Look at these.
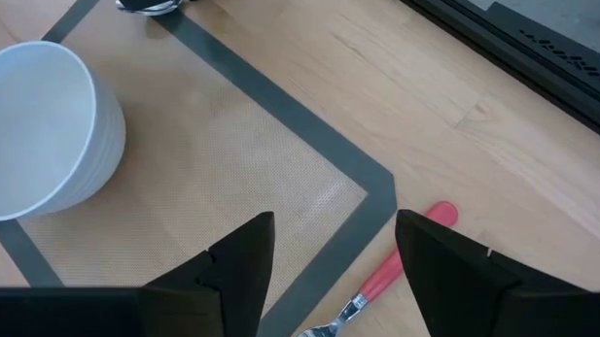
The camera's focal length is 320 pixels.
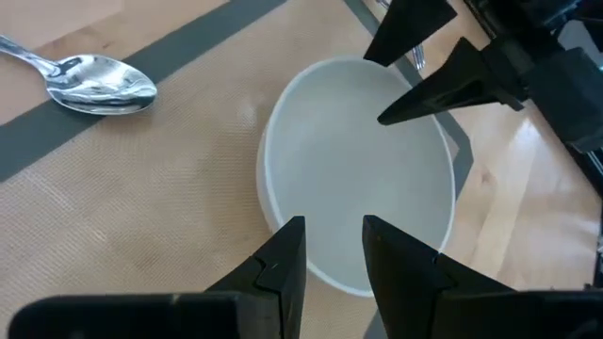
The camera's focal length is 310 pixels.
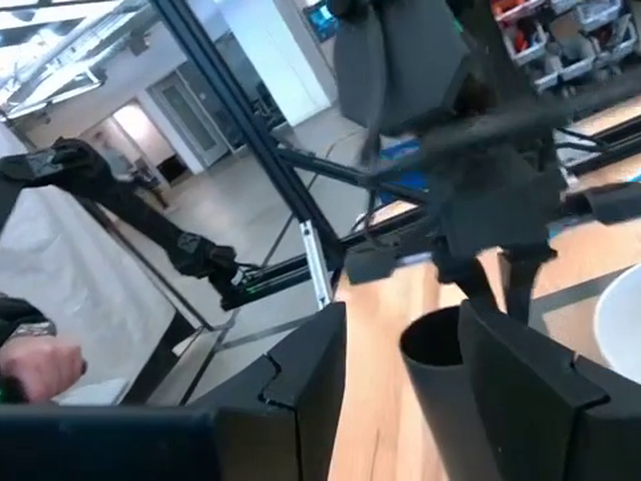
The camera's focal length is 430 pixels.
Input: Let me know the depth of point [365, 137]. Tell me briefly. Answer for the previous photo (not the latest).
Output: The depth of point [365, 137] is 244 mm.
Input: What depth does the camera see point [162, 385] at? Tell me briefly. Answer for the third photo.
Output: The picture puts point [162, 385] at a depth of 2576 mm.
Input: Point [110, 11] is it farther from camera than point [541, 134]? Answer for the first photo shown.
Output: yes
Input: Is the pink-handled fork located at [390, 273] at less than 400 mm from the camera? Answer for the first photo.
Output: yes
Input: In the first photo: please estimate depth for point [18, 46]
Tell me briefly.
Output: Point [18, 46] lies at roughly 265 mm from the camera.
